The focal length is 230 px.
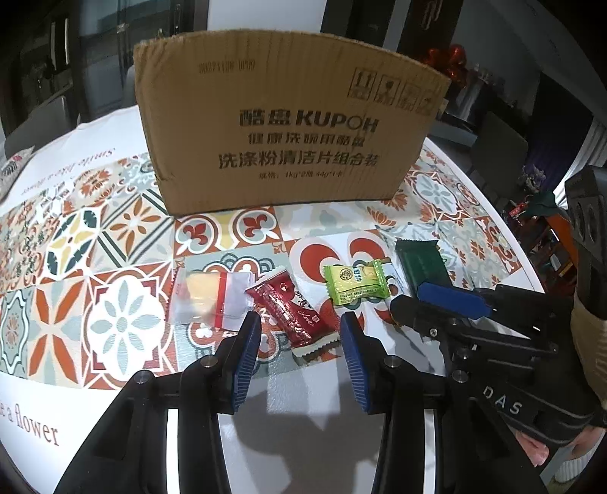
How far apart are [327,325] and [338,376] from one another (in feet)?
0.115

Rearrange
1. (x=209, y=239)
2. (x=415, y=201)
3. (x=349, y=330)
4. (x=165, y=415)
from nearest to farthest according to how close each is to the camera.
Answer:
1. (x=165, y=415)
2. (x=349, y=330)
3. (x=209, y=239)
4. (x=415, y=201)

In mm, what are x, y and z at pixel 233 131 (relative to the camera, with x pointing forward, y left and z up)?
(134, 44, 84)

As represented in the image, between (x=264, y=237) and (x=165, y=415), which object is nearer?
(x=165, y=415)

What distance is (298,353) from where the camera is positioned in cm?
13.0

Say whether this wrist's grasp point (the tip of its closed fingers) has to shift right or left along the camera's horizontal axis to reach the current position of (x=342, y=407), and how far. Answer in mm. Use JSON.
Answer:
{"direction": "right", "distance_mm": 27}

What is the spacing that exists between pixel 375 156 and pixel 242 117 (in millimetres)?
116

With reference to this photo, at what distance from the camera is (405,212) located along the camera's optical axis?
237 millimetres

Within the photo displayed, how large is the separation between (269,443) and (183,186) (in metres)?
0.189

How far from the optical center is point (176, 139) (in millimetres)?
125

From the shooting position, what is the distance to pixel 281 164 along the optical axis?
0.170 metres

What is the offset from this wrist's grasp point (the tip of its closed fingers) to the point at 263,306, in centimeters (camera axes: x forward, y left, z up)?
(2.4, 2.5, 0.2)

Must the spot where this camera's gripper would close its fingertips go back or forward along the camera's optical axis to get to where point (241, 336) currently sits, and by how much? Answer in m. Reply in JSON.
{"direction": "back", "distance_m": 0.033}

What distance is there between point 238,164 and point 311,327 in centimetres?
12.5

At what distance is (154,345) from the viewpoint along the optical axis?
0.127m

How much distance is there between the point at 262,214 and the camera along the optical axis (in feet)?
0.667

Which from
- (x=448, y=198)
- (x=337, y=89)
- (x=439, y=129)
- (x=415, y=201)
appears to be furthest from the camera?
(x=439, y=129)

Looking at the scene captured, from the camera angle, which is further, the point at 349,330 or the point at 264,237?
the point at 264,237

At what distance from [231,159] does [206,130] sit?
0.102 feet

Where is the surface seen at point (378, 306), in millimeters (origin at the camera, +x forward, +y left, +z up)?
(168, -59, -36)

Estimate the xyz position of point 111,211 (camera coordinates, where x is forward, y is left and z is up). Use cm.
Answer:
(18.3, 19.9, 5.0)

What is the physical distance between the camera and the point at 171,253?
0.551 feet

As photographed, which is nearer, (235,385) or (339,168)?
(235,385)

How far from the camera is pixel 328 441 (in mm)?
111

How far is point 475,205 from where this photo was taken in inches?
11.34

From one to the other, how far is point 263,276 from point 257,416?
0.095 m

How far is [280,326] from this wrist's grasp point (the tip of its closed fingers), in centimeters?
1.7
